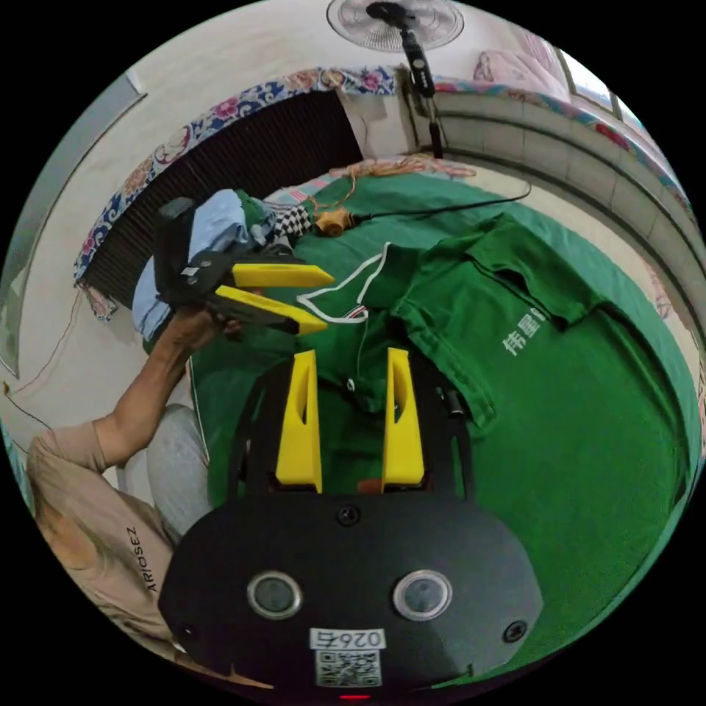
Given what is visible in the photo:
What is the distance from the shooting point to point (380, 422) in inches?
8.49

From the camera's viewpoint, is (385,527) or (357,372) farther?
(357,372)

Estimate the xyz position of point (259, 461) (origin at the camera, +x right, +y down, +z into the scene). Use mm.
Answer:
(-34, 37, 63)

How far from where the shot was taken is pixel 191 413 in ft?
1.062

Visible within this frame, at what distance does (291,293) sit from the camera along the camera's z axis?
370mm

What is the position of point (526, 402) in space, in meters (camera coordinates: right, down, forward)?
(0.189, 0.051, 0.178)

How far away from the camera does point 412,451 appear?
0.067 meters

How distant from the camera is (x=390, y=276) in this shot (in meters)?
0.306

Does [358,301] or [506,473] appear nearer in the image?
[506,473]

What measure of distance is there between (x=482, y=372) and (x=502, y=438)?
0.075 meters

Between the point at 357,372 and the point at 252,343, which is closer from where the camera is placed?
the point at 357,372

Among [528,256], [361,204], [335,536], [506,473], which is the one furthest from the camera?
[361,204]

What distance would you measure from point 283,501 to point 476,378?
0.210 meters

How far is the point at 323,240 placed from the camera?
443mm

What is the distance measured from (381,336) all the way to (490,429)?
16.3cm

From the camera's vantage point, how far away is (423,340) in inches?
8.75

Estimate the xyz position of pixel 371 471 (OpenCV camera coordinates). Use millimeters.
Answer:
(16, 120, 196)

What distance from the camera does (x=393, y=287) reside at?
11.39 inches

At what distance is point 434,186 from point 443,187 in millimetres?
26

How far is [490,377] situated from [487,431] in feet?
0.194

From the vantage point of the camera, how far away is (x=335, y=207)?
1.673ft

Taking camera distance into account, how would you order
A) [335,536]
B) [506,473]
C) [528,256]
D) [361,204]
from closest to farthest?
1. [335,536]
2. [506,473]
3. [528,256]
4. [361,204]

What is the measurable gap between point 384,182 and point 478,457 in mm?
696
